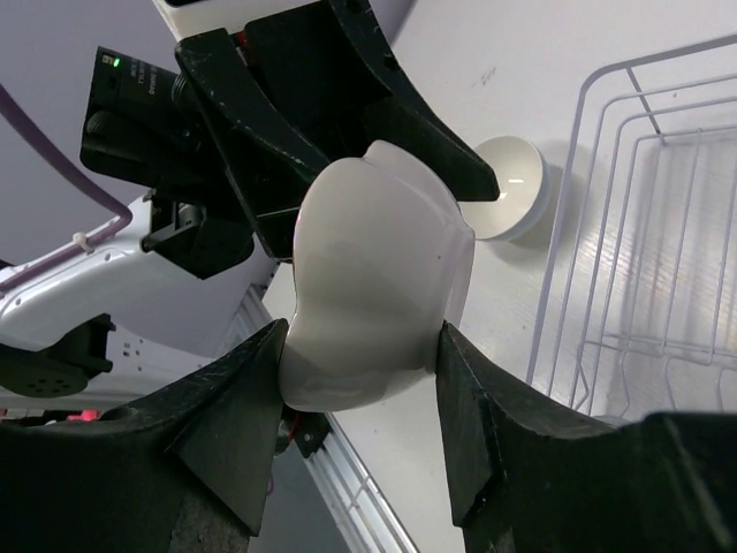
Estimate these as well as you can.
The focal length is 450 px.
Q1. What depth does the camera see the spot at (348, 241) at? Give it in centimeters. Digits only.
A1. 12.0

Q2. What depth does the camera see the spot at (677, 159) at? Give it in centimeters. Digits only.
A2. 41.7

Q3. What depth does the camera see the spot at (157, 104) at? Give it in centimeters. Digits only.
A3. 24.7

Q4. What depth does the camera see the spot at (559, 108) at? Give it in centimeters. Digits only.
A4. 52.1

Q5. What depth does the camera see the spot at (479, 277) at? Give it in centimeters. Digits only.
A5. 54.7

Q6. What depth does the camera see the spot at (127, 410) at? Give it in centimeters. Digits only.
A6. 7.7

